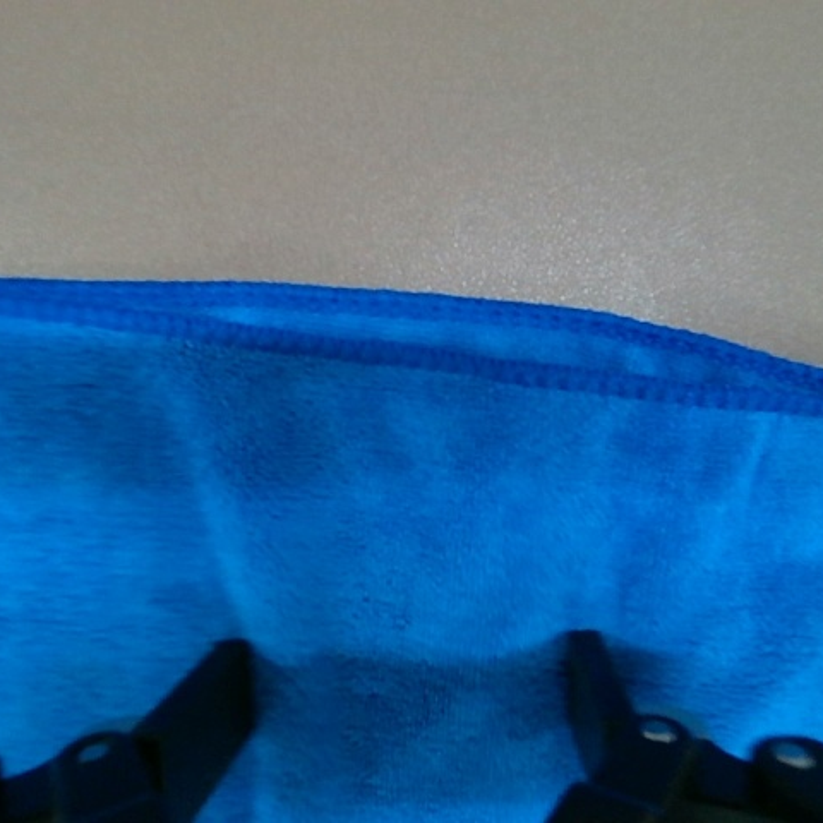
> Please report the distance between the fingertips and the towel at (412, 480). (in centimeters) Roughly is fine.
Approx. 5 cm.
